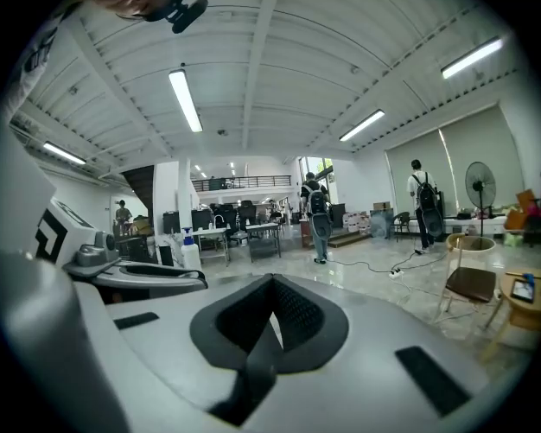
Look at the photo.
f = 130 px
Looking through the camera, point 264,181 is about 467.5 centimetres away.
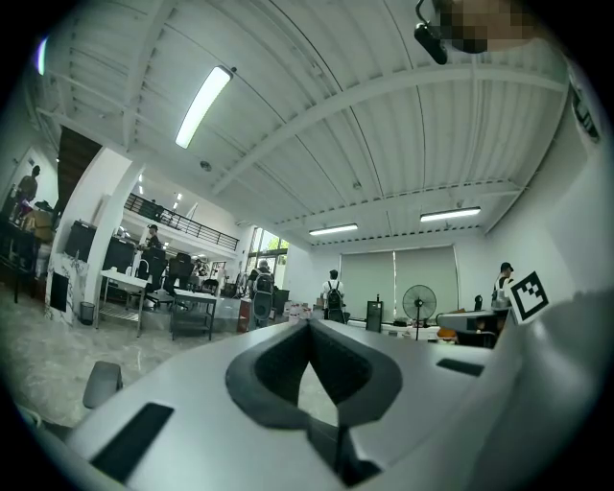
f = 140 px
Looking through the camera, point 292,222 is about 381.2 centimetres away.
